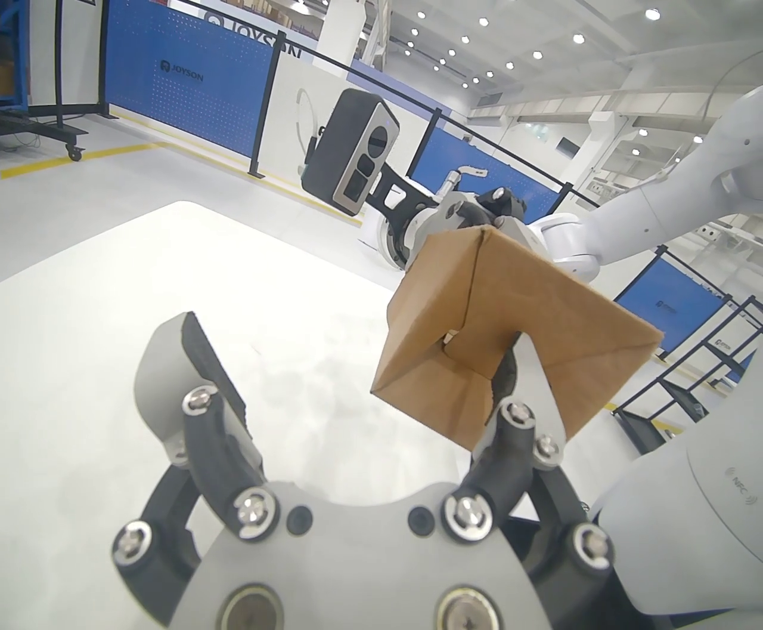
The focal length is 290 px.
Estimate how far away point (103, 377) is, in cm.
27.0
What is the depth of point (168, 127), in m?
2.64
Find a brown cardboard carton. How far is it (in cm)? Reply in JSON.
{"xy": [536, 298], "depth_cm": 10.3}
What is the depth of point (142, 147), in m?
2.32
